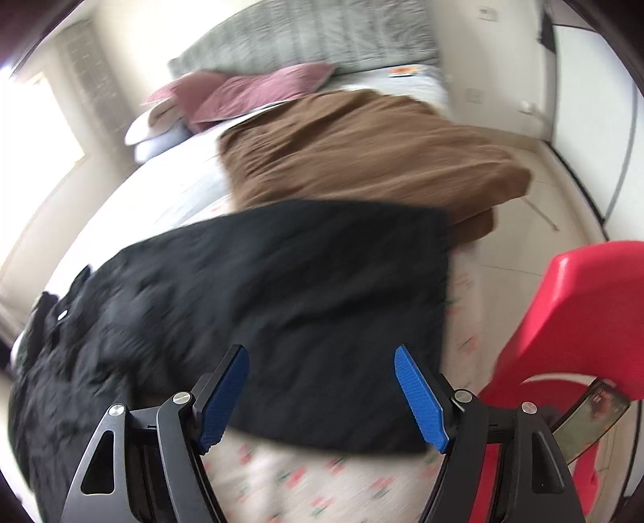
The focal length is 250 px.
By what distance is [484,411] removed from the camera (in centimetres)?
6.0

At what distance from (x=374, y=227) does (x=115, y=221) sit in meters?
0.815

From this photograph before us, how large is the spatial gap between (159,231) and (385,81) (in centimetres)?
93.3

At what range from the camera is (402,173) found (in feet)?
0.729

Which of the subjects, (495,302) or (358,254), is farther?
(495,302)

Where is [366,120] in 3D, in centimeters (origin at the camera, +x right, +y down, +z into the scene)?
(6.4, -24.3, 32.0)

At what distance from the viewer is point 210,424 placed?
63 millimetres

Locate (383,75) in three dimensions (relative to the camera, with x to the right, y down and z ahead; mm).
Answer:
(260, -900, 800)

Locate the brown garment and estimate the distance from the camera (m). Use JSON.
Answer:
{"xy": [362, 161], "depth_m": 0.257}

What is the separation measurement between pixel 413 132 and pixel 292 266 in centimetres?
24.1

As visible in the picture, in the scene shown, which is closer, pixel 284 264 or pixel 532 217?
pixel 284 264

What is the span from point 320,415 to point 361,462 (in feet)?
0.135

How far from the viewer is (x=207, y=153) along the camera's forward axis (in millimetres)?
627

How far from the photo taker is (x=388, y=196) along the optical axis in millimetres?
201

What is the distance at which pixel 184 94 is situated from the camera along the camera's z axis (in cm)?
89.1

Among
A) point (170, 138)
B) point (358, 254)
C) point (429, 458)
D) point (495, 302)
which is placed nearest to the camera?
point (429, 458)

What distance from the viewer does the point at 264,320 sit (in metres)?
0.169

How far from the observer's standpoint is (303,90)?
2.556ft
